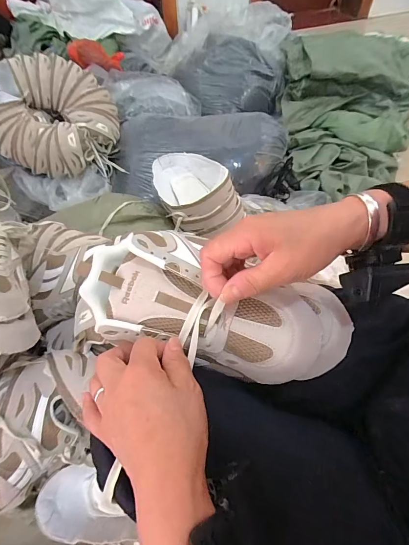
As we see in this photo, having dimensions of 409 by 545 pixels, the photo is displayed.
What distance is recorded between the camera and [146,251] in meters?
0.306

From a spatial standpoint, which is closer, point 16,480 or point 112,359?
point 112,359

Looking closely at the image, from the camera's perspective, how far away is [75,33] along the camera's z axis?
1582mm

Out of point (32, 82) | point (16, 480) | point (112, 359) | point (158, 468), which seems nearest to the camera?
point (158, 468)

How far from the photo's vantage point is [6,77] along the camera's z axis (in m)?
1.083

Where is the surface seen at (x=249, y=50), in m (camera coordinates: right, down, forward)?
(0.180, -0.875, 1.260)

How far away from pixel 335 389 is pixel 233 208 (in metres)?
0.468

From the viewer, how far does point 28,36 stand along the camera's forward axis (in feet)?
4.782

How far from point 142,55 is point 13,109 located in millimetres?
955

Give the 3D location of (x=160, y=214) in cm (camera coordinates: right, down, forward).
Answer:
(-10.0, -13.0, 72.2)

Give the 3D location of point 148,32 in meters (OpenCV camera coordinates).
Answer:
(-0.271, -1.170, 1.565)

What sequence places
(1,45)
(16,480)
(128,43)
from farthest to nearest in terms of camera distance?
(128,43)
(1,45)
(16,480)

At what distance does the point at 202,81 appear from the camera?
1214mm

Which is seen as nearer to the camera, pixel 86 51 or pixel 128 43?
pixel 86 51

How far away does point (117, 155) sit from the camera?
1.002 meters

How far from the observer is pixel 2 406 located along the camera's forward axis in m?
0.417

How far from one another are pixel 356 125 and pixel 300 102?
249mm

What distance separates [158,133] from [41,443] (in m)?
0.881

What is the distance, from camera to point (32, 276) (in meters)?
0.524

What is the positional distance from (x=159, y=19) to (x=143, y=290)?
70.18 inches

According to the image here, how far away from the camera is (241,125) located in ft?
3.321

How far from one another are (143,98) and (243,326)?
1.091m

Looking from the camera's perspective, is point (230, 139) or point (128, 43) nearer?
point (230, 139)
